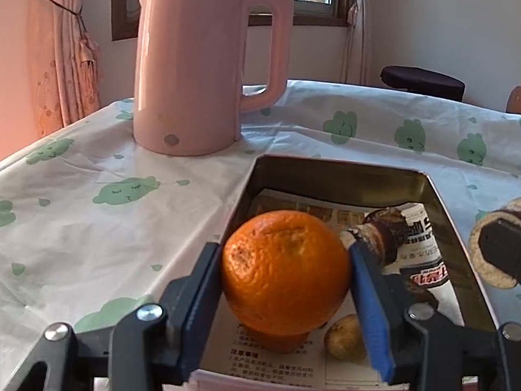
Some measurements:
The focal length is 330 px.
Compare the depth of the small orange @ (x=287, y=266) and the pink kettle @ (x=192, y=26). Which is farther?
The pink kettle
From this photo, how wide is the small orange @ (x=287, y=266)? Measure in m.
0.045 metres
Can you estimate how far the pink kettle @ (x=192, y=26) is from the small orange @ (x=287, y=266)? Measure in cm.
30.0 centimetres
